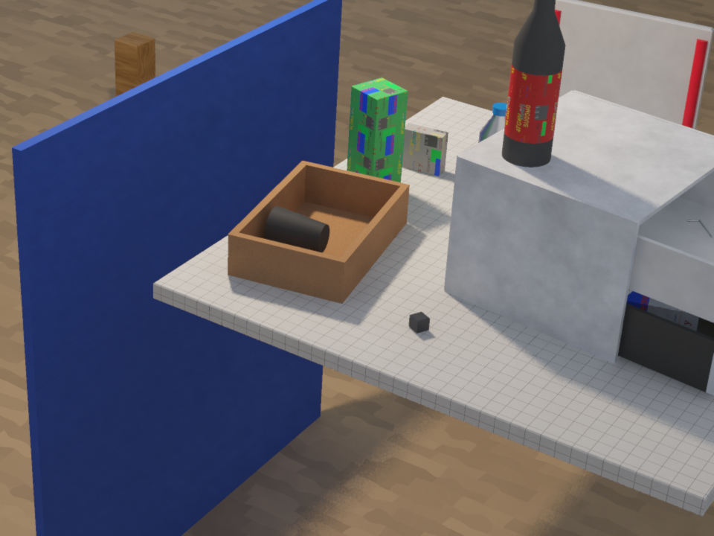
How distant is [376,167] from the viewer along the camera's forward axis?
8.862 feet

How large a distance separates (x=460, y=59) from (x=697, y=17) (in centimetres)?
117.2

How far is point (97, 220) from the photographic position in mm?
2709

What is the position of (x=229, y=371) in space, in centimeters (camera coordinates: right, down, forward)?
(-27.2, 22.0, 328.1)

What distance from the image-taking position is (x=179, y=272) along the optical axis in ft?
8.136

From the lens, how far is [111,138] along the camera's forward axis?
8.760ft

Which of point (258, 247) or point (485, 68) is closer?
point (258, 247)

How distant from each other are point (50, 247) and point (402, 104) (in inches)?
25.77

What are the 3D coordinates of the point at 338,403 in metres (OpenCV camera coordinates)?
(-0.045, 0.334, 3.784)

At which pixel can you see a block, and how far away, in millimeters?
[419, 322], 2350 millimeters

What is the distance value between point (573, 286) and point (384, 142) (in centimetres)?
52.9

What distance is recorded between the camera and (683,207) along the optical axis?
2.500 meters

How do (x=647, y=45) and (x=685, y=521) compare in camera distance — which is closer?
(x=685, y=521)

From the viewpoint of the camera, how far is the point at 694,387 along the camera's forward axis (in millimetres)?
2259

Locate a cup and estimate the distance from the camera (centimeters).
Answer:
[296, 230], 251.0 centimeters

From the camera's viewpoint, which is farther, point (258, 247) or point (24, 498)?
point (24, 498)

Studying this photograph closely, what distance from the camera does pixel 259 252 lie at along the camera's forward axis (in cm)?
243.9

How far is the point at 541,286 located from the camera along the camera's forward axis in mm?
2348

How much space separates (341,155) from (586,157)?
265.7cm
